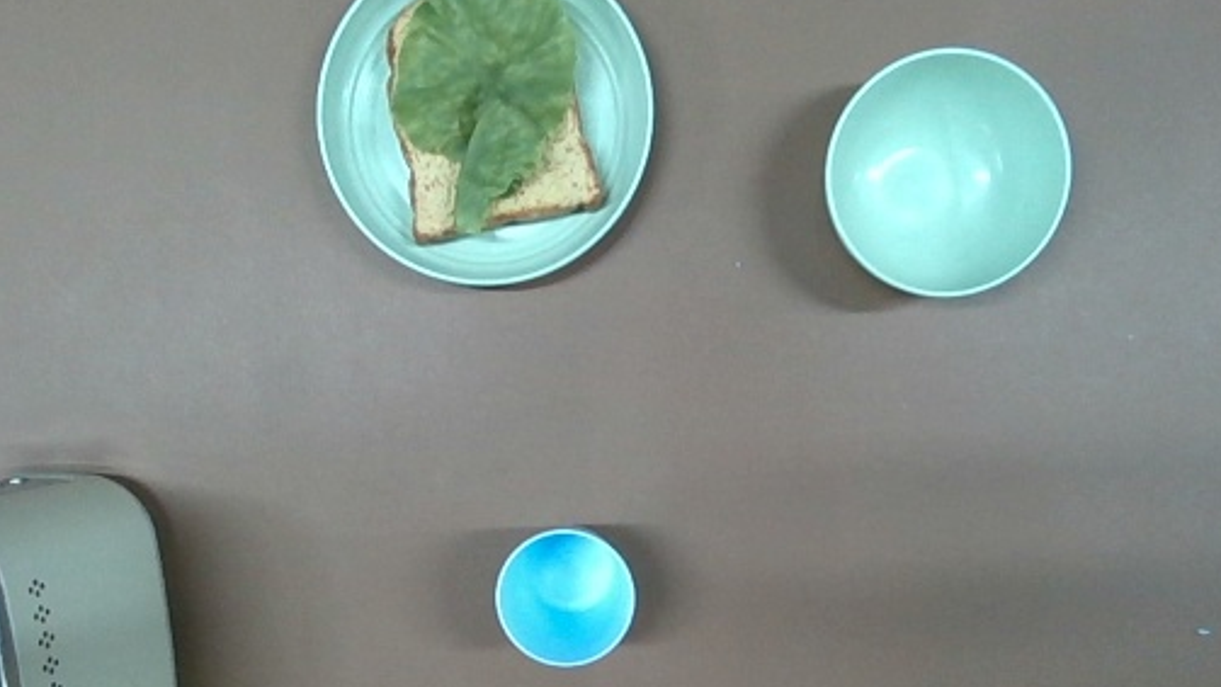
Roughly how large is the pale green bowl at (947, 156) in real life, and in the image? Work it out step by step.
True span ~ 13.4 cm
Opposite edges: (947, 49), (947, 294)
Apparent span = 294 - 49 = 245 px
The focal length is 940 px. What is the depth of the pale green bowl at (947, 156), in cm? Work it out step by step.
Distance from the camera = focal length * true span / apparent span = 940 * 13.4 / 245 = 51.4 cm
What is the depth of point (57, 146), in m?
0.586
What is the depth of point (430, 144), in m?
0.553
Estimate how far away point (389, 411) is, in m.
0.599
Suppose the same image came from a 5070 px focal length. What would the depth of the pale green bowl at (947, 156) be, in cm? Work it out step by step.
Distance from the camera = focal length * true span / apparent span = 5070 * 13.4 / 245 = 277.3 cm
